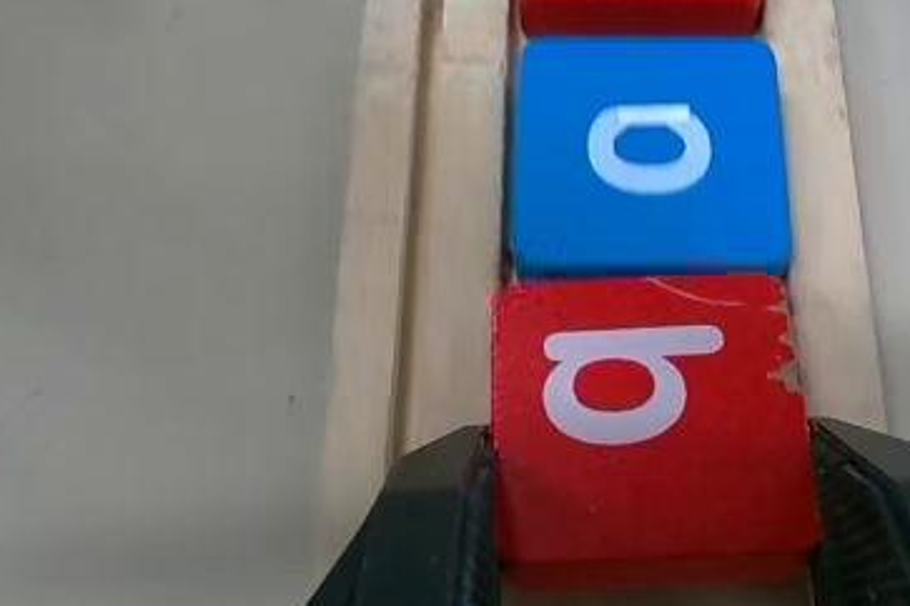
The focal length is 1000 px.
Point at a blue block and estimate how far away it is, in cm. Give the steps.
Pixel: (648, 143)
Endpoints: (515, 157), (785, 157)
Size in the image = 785 − 515 = 270 px
Actual size ≈ 3.0 cm
Distance = focal length × actual size ÷ size in the image = 1000 × 3.0 ÷ 270 = 11.1 cm
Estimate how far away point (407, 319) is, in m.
0.113
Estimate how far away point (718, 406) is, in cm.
9.3
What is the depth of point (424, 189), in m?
0.119
